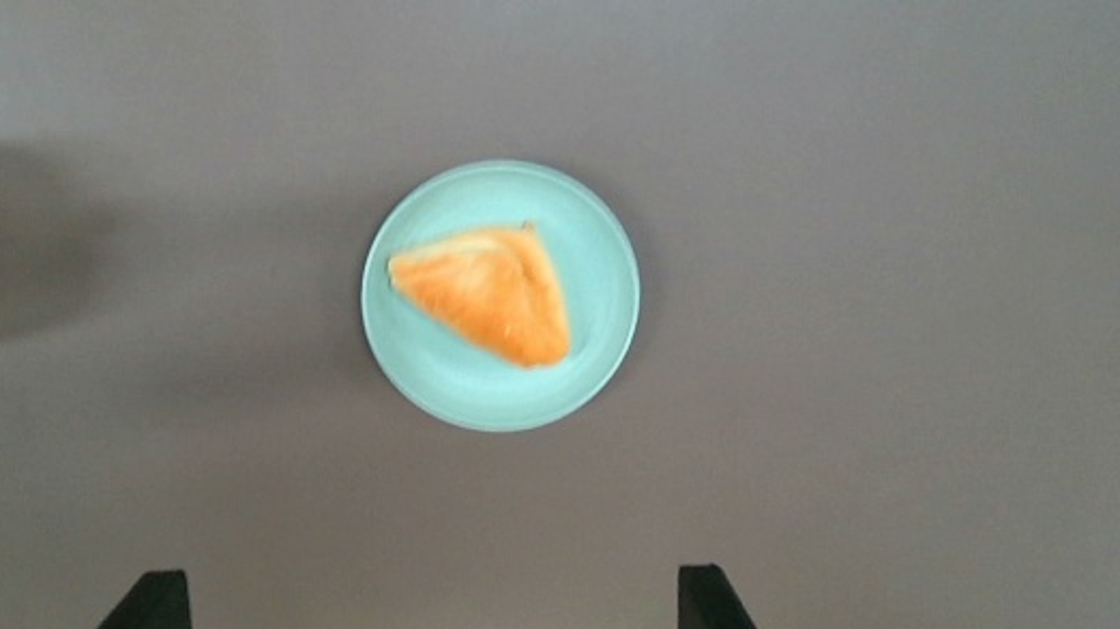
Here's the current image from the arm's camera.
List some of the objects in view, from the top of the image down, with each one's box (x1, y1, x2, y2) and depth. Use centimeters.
- light green plate: [363, 161, 639, 431]; 62.1 cm
- toasted bread slice: [388, 223, 571, 367]; 57.1 cm

